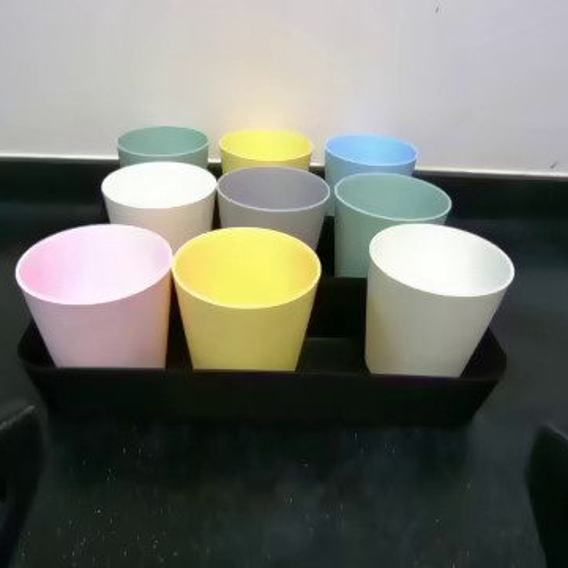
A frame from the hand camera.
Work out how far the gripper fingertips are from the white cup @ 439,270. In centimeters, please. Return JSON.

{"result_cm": 23}

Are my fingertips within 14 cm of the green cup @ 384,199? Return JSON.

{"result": false}

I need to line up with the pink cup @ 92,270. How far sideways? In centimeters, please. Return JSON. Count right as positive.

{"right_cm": -11}

